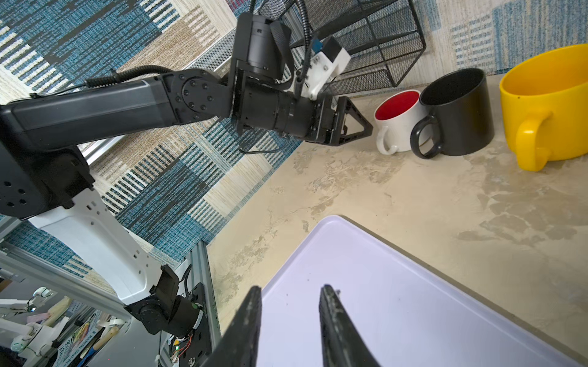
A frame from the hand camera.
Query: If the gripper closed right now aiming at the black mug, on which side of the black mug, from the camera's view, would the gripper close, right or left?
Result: Left.
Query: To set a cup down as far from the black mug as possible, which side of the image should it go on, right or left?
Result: Left.
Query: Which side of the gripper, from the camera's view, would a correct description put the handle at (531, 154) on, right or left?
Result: Right.
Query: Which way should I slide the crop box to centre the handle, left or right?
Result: Right.
